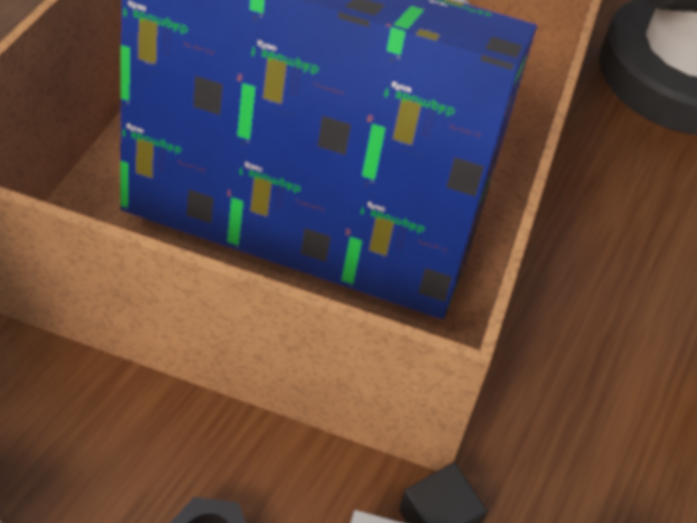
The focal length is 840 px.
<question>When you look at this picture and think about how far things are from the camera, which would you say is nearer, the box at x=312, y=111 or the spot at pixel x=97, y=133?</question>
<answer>the box at x=312, y=111</answer>
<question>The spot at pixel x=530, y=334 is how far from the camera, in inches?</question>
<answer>20.2 in</answer>
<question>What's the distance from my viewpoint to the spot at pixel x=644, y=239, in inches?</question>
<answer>22.2 in</answer>
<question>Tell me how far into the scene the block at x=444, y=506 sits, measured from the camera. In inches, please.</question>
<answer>16.4 in</answer>
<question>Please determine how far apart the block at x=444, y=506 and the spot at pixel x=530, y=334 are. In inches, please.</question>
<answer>5.5 in</answer>
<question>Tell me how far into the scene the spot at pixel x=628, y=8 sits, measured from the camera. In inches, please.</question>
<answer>26.0 in</answer>
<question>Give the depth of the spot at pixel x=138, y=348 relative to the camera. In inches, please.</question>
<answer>18.7 in</answer>
